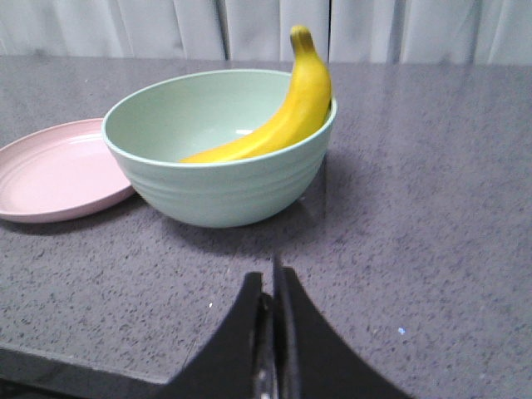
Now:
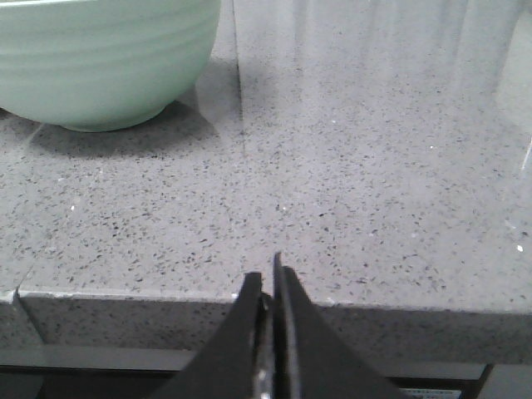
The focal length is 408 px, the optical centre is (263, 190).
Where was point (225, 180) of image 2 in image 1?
[325, 292]
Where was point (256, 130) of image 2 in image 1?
[350, 238]
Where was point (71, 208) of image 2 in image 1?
[210, 305]
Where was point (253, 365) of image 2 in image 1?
on the gripper
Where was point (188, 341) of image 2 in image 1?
out of view
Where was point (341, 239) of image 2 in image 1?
[421, 370]
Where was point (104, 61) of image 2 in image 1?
[242, 195]
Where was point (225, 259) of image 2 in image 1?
hidden
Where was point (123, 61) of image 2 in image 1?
[255, 195]
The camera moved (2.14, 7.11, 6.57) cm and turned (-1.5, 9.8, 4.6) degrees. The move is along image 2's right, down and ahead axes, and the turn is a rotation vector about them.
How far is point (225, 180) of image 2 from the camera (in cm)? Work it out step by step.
In image 1: (325, 292)
Lens distortion: small
With the camera's turn undone = (325, 292) rotated by (1.5, -9.8, -4.6) degrees = (262, 277)
Parallax in y = 277 - 180 = 97 px
Pixels from centre = 277 - 190 = 87 px
Depth = (focal length * move down - pixels from centre * move ahead) / parallax = (408 * 7.11 - 87 * 6.57) / 97 = (2900.88 - 571.59) / 97 = 2329.29 / 97 = 24.0 cm
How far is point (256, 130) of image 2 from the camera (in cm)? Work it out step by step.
In image 1: (350, 238)
Lens distortion: small
With the camera's turn undone = (350, 238) rotated by (1.5, -9.8, -4.6) degrees = (282, 222)
Parallax in y = 222 - 130 = 92 px
Pixels from centre = 222 - 190 = 32 px
Depth = (focal length * move down - pixels from centre * move ahead) / parallax = (408 * 7.11 - 32 * 6.57) / 92 = (2900.88 - 210.24) / 92 = 2690.64 / 92 = 29.2 cm
